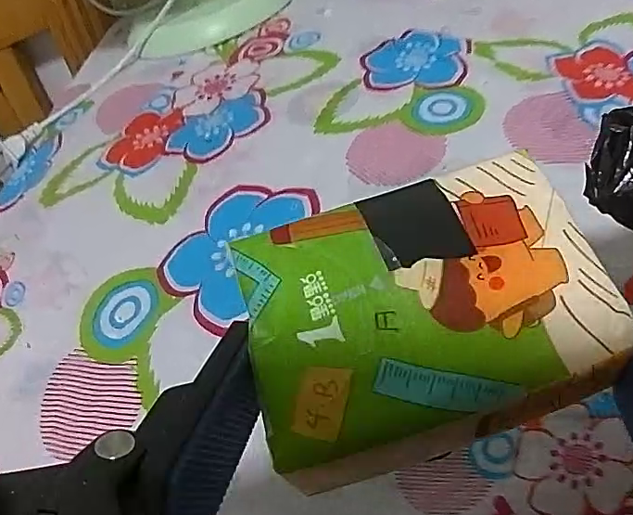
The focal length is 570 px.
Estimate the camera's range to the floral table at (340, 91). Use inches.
13.8
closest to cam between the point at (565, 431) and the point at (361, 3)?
point at (565, 431)
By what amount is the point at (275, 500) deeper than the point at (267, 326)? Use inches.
3.1
